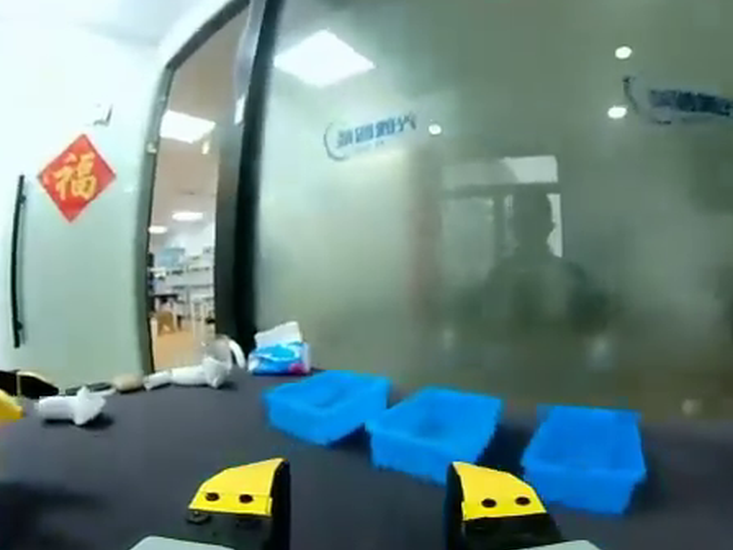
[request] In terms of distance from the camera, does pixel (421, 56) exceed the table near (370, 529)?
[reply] Yes
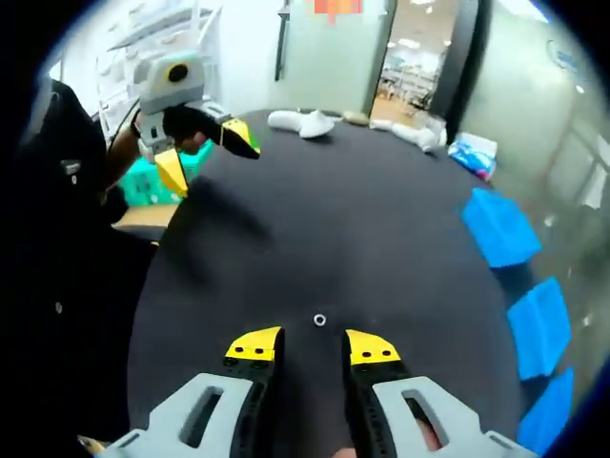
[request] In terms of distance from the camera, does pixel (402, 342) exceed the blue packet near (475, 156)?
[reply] No
